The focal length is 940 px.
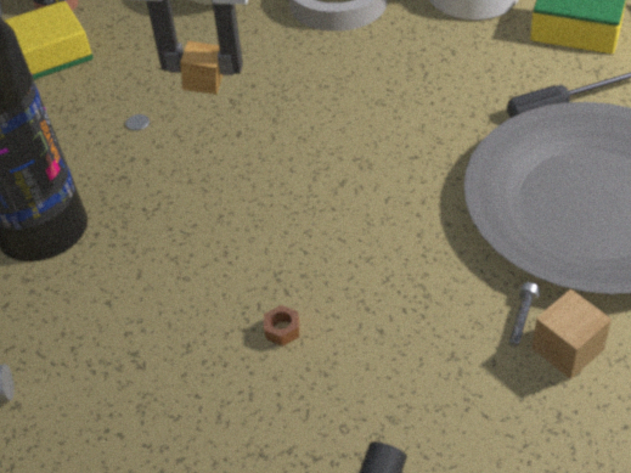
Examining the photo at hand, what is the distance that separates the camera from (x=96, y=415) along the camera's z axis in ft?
2.26

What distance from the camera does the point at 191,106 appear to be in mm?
909

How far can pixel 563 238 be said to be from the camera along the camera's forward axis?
2.472 ft

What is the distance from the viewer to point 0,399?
2.262 feet

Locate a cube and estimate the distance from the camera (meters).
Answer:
(201,68), 0.654 meters

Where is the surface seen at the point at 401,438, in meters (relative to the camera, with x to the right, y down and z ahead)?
(0.060, 0.141, 0.651)

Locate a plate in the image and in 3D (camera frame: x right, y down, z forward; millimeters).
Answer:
(599,197), at (242, -33, 781)

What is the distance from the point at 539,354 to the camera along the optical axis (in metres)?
0.69

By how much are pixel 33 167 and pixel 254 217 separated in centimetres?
18.1

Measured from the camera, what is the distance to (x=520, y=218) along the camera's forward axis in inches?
30.35

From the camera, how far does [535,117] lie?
0.83 meters

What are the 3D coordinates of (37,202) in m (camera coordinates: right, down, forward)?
(-0.215, -0.026, 0.749)

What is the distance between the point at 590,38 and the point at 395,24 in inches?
7.86

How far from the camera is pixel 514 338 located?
685 mm
